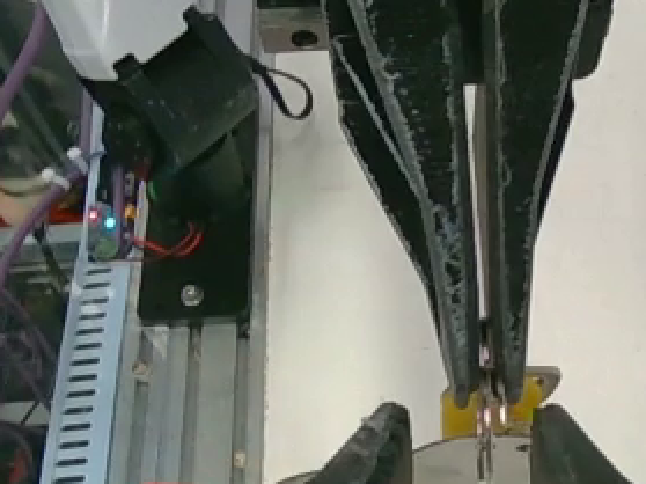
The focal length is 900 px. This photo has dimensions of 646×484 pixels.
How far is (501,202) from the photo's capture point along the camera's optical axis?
15.8 centimetres

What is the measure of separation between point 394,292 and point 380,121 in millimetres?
403

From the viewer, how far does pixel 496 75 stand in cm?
15.3

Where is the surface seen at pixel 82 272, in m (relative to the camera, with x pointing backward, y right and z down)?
(-0.625, -0.154, 0.021)

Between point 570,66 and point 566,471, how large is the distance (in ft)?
0.249

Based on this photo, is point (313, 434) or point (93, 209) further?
point (93, 209)

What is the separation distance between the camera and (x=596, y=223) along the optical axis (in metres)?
0.588

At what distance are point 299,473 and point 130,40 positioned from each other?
0.252 m

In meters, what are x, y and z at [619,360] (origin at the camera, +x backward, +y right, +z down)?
(-0.529, 0.181, 0.072)

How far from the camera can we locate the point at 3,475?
0.885 metres

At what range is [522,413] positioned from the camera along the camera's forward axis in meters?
0.172

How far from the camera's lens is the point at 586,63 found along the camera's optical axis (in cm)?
20.4

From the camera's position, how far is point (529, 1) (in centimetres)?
14.8

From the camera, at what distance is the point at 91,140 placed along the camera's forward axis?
2.269 feet

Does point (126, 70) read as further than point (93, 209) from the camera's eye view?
No

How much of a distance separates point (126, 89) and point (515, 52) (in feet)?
1.252

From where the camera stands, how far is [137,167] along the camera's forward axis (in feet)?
1.821

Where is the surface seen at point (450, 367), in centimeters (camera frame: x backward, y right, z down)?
(-16.7, 2.4, 2.3)

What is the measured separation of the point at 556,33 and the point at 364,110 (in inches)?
2.06

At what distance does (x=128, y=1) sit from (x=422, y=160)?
378 mm
